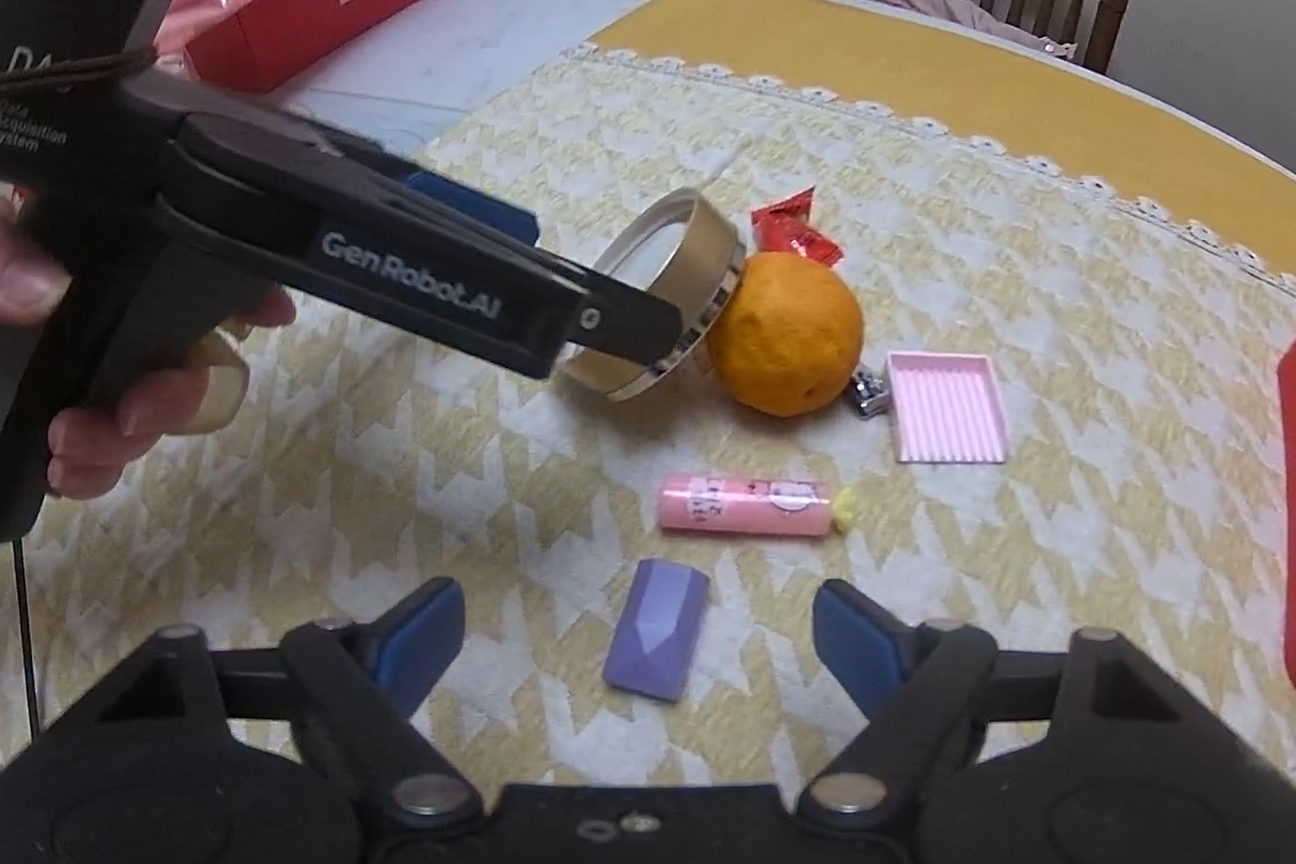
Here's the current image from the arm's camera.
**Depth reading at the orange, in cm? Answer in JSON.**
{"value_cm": 21.5}

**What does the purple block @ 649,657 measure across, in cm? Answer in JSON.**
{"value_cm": 2.3}

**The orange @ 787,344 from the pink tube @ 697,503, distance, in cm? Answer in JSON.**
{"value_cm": 5.6}

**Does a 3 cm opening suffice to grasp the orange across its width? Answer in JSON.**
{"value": false}

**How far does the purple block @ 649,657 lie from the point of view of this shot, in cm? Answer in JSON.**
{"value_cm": 19.0}

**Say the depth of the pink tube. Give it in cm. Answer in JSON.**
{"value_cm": 21.5}

